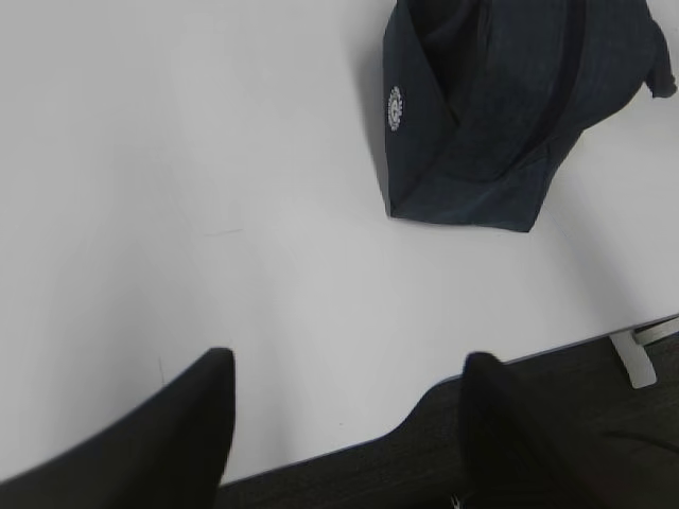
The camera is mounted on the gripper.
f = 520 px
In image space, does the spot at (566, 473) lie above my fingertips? no
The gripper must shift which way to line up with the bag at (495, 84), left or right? right
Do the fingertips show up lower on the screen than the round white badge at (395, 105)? yes
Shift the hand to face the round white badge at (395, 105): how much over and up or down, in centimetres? 4.0 to the right, then 2.3 up
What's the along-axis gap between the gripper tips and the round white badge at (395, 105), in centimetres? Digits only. 33.3
